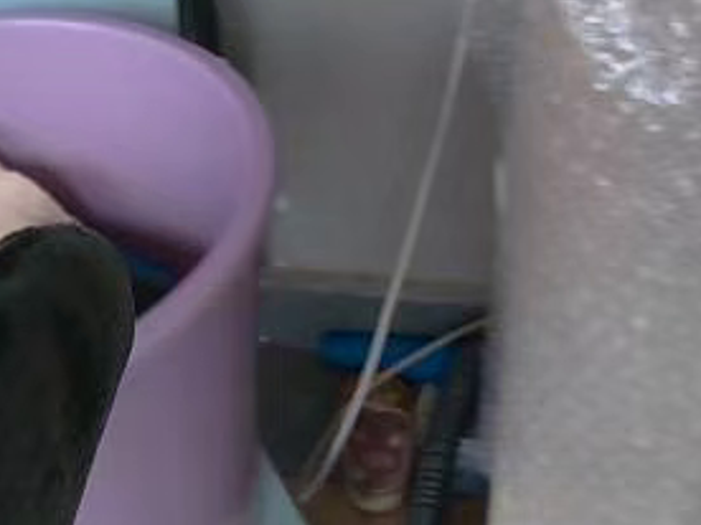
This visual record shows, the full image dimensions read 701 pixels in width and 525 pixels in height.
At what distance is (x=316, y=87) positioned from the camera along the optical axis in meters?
1.040

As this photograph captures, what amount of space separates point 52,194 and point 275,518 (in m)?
0.269

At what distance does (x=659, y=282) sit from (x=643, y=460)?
85 mm

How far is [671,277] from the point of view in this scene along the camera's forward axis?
14.23 inches

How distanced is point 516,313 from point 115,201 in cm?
34.7

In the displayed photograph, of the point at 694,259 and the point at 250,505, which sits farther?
the point at 250,505

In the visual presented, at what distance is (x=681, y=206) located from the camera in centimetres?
34.5

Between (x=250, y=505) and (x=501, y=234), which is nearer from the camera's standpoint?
(x=501, y=234)

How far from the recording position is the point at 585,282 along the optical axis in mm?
378

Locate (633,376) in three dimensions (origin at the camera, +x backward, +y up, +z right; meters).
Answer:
(-0.390, -0.043, 0.108)

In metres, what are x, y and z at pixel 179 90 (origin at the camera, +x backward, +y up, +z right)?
(-0.586, 0.098, -0.097)

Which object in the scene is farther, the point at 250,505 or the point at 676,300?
the point at 250,505

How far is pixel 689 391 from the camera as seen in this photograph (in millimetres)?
384

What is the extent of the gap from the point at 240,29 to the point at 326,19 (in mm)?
89

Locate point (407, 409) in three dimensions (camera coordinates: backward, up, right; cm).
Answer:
(-113.3, -16.0, 6.3)

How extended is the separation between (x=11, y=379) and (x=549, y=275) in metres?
0.324

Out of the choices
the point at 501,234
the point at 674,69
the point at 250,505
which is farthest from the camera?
the point at 250,505

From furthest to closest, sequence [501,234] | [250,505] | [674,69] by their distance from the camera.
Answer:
[250,505], [501,234], [674,69]

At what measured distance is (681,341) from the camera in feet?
1.225

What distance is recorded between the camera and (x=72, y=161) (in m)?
0.665

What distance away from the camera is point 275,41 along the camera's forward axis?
101.6 centimetres

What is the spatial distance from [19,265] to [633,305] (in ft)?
1.034

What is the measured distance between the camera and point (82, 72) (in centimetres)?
63.7
